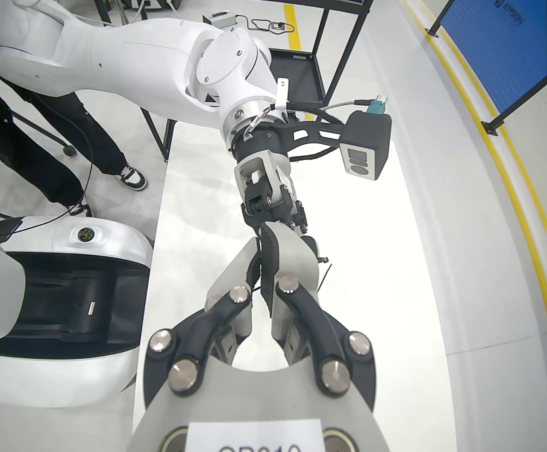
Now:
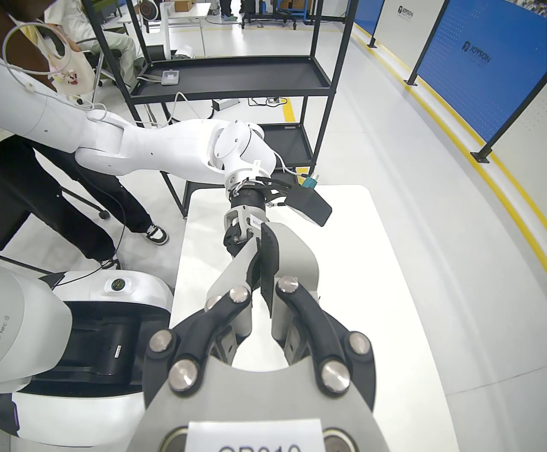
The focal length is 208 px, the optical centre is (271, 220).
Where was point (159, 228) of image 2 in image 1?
[135, 171]
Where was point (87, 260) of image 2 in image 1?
[51, 204]
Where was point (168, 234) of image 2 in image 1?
[147, 178]
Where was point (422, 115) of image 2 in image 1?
[439, 72]
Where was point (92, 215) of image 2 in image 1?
[55, 151]
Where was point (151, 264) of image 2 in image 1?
[127, 212]
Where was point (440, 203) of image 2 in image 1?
[443, 171]
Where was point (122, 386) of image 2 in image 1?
[98, 344]
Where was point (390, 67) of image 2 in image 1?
[413, 12]
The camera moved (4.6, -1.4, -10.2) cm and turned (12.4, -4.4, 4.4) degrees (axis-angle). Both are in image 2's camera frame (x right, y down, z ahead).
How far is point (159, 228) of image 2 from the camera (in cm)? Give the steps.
Match in image 1: (135, 171)
Lens distortion: small
Corrected for the turn = (135, 171) rotated by (-12.4, 4.4, -4.4) degrees = (158, 227)
Parallax in x = 158 − 159 = -1 px, too small to triangulate
Depth by eye ≈ 108.4 cm
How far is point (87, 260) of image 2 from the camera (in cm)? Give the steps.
Match in image 1: (51, 204)
Lens distortion: too large to triangulate
Depth by eye ≈ 102.8 cm
